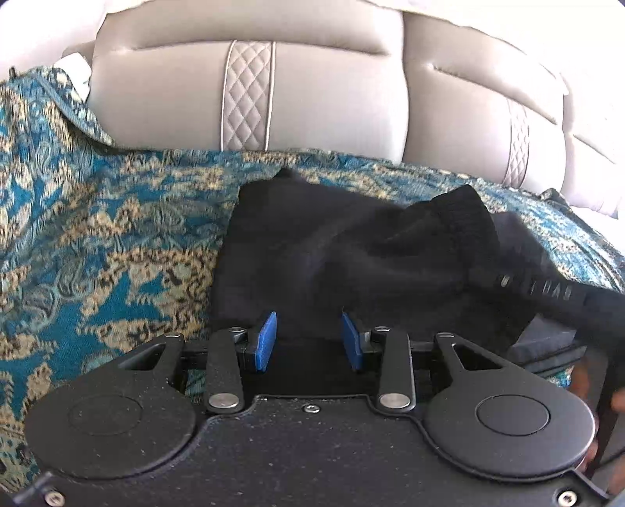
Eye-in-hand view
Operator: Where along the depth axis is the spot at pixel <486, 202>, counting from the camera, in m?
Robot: 0.435 m
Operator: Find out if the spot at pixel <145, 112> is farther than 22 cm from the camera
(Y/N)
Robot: Y
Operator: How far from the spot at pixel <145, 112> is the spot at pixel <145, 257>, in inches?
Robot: 14.4 in
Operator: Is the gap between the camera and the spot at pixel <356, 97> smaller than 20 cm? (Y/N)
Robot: N
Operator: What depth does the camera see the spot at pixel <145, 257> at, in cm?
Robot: 23.4 cm
